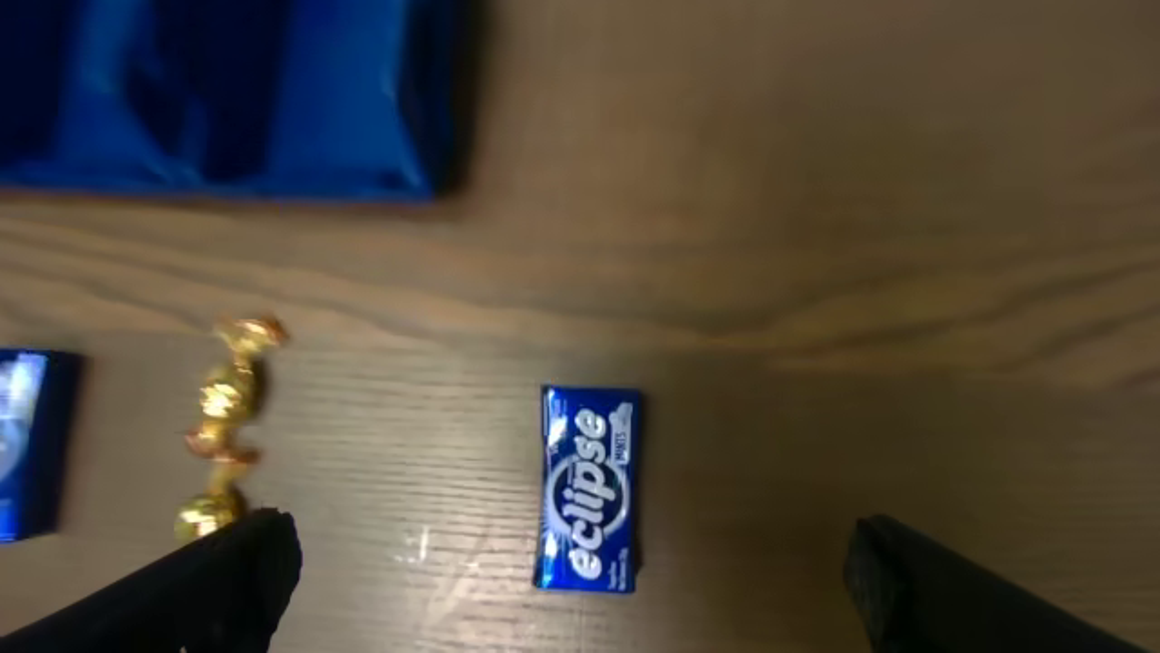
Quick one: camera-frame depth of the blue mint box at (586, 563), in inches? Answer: The camera is 8.7 inches from the blue mint box at (586, 563).
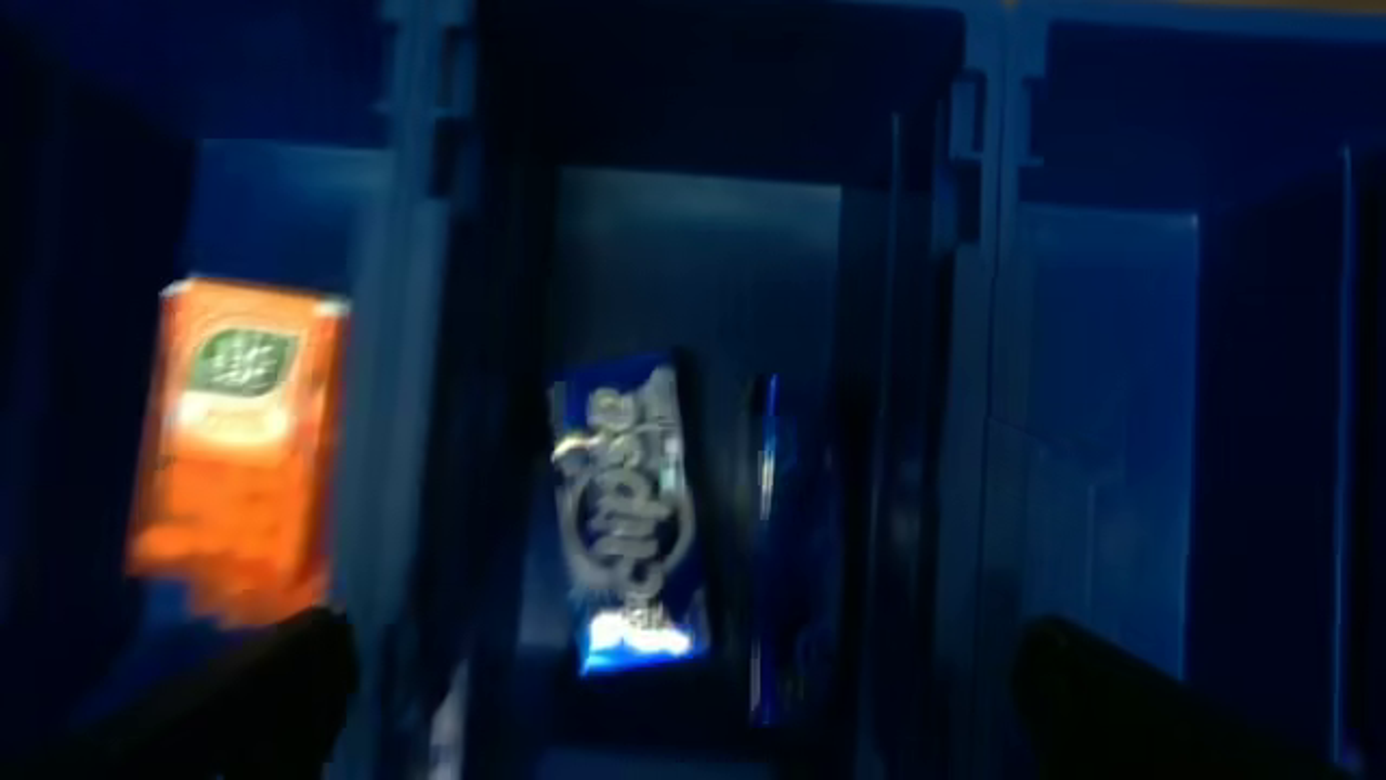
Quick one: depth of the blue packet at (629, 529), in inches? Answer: The camera is 6.7 inches from the blue packet at (629, 529).
